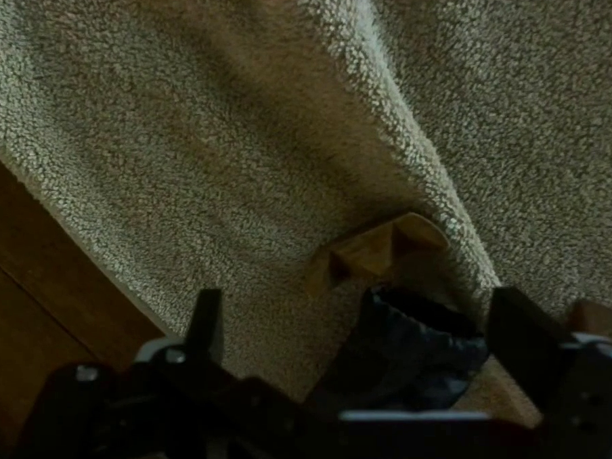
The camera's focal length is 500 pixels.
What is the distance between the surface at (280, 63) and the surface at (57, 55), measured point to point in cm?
Roughly 10.7 centimetres in a straight line.
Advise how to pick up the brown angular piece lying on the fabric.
Close the jaws gently across its narrow sides and lift straight up so that the soft fabric isn't pinched along with it.
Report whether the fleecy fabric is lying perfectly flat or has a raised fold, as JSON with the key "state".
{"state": "raised fold"}
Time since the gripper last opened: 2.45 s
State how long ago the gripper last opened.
2.45 seconds ago
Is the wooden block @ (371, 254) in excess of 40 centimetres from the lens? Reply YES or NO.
NO
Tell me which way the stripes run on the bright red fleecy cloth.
The fleecy cloth is a plain beige or greyish colour, not bright red, and it has no visible stripes.
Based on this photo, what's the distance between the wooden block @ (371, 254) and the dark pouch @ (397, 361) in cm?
The distance is about 5.4 centimetres.
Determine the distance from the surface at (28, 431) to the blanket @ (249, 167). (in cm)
Straight line: 18.4 centimetres.
